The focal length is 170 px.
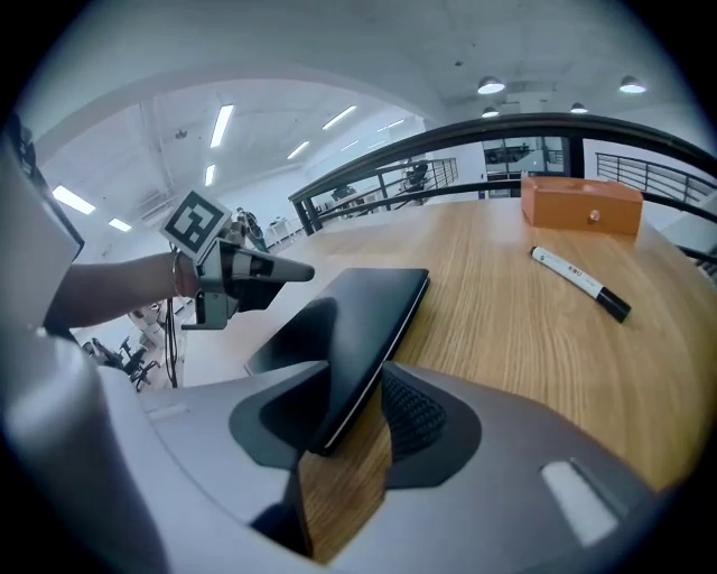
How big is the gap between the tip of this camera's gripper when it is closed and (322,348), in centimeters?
5.9

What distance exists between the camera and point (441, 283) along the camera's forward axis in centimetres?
20.3

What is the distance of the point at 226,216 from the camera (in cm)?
14.7

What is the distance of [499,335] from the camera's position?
0.387 ft

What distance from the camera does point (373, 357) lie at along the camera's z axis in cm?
13.1

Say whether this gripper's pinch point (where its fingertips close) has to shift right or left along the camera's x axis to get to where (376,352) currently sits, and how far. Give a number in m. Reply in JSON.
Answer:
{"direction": "right", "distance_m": 0.021}

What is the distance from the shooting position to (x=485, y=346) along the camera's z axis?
0.12 meters

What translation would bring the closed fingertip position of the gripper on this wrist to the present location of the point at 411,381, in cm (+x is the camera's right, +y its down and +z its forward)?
(3.4, 0.0, -2.8)

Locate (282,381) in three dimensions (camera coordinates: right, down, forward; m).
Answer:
(-0.038, 0.051, 0.073)

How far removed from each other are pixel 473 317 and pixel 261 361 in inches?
8.86

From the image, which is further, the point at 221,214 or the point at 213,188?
the point at 213,188

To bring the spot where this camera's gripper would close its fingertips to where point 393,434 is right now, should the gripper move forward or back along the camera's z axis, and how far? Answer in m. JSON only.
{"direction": "back", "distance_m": 0.019}

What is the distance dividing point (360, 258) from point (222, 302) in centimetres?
26.0

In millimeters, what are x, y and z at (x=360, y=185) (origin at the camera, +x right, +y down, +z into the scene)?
(18, -2543, 4201)

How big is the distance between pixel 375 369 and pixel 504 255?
235 mm

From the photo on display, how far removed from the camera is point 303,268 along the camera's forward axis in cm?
21.3

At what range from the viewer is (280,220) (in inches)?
210.70

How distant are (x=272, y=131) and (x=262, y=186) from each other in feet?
6.13

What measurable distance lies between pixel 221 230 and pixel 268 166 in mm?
6631

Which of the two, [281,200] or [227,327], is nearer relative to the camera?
[227,327]

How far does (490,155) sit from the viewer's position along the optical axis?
12.135 ft

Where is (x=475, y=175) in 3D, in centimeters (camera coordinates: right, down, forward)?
(368.3, -332.5, 423.9)

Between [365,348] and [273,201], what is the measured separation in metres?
6.39

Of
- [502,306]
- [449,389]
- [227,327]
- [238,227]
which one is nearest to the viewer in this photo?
[449,389]

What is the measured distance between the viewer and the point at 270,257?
7.31 inches

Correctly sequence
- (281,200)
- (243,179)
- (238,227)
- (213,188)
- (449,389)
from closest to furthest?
1. (449,389)
2. (238,227)
3. (213,188)
4. (243,179)
5. (281,200)

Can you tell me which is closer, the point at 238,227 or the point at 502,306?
the point at 502,306
